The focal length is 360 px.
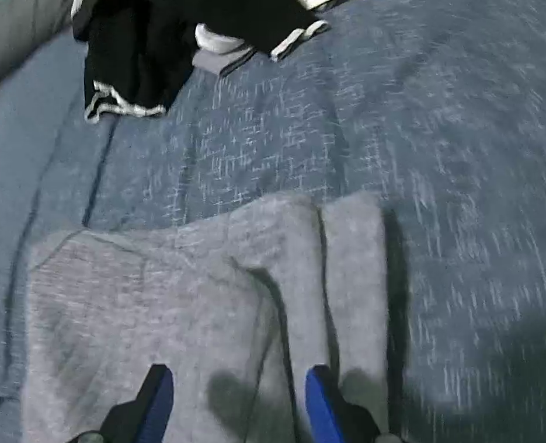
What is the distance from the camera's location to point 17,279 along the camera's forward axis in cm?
28.5

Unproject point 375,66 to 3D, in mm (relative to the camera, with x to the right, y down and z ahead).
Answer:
(72, -110, 227)

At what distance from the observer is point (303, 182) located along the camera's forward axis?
0.203m

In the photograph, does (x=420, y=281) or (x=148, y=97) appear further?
(x=148, y=97)

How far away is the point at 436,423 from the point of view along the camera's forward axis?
120 millimetres

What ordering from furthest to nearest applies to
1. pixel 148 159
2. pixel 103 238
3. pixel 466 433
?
pixel 148 159 → pixel 103 238 → pixel 466 433

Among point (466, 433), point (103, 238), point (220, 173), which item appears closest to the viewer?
point (466, 433)

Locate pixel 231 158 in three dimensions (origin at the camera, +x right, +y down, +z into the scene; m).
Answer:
(-0.027, -0.042, 0.235)

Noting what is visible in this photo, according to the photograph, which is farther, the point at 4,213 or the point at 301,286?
the point at 4,213

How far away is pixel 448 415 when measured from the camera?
119 mm

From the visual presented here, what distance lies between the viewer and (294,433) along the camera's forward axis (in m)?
0.118

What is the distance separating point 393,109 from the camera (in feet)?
0.667

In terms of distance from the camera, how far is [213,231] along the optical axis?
0.607 feet

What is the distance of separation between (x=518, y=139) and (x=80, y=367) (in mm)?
272

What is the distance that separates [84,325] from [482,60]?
0.985ft

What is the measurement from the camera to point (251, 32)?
27.7 centimetres

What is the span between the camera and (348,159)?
0.199m

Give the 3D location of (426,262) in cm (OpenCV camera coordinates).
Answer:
(7.2, 1.7, 15.5)

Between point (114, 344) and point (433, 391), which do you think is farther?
point (114, 344)

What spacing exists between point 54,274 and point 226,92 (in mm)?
187

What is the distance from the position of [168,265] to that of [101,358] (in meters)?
0.062

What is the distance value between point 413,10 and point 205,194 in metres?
0.231

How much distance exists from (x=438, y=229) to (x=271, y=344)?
0.315 ft
